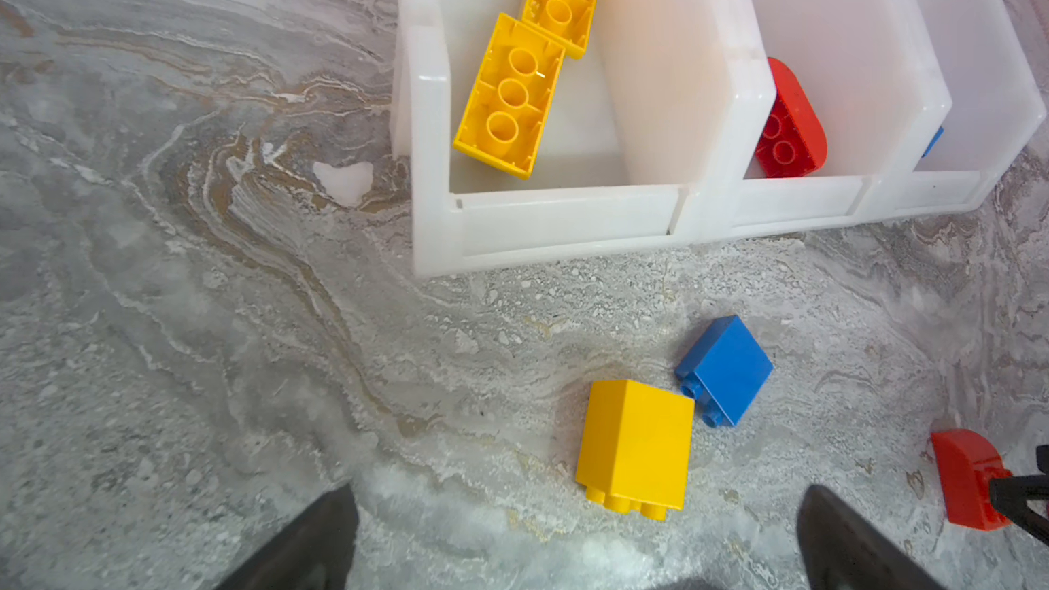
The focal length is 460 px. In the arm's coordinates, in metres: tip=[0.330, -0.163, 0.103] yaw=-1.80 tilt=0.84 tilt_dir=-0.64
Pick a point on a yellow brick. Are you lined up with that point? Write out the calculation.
Yellow brick: pixel (634, 450)
Spot straight below the gripper: (473, 460)
Error right in the picture ≈ 0.052 m
Error up in the picture ≈ 0.004 m
Picture right, in the arm's axes = (cos(yaw), sin(yaw)) = (cos(-1.80), sin(-1.80)) = (-0.227, -0.974)
Picture up, in the arm's axes = (-sin(yaw), cos(yaw)) = (0.974, -0.227)
Move = error right * picture right + error up * picture up = 0.052 * (-0.227, -0.974) + 0.004 * (0.974, -0.227) = (-0.008, -0.052) m
Target = tip + move = (0.330, -0.163) + (-0.008, -0.052) = (0.322, -0.215) m
Distance to move = sqrt((-0.008)^2 + (-0.052)^2) = 0.053 m
Lined up (within 0.02 m)? 0.053 >= 0.02, so no
